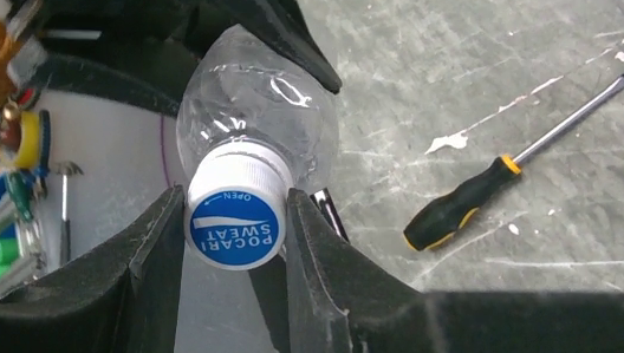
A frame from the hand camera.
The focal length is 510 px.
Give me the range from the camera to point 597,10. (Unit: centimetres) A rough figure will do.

38 centimetres

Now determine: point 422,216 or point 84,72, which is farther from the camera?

point 422,216

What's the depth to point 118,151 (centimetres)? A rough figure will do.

68 centimetres

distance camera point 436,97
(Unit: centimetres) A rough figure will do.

44 centimetres

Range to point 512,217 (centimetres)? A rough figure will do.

41 centimetres

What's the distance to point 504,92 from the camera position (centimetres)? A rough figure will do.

41 centimetres

